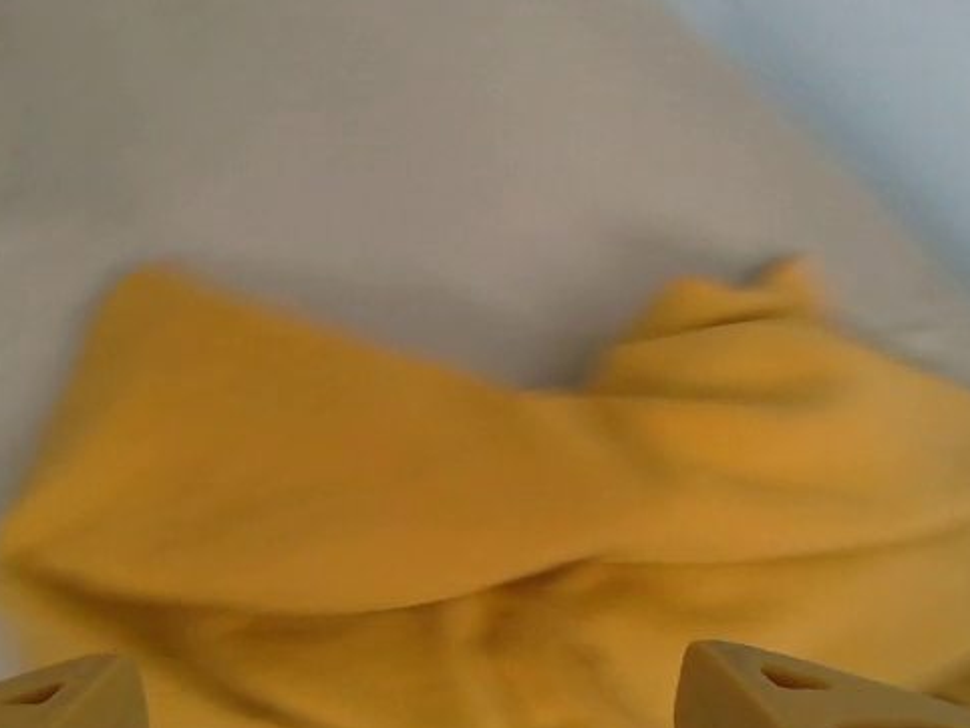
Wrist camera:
[request] Sighting down the gripper, is the cloth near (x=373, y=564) within 3 cm of that line? Return JSON.
[reply] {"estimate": false}
[request] Along the gripper's axis, how far is the cloth ahead of the jaws in cm? Return JSON.
[reply] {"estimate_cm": 10.0}
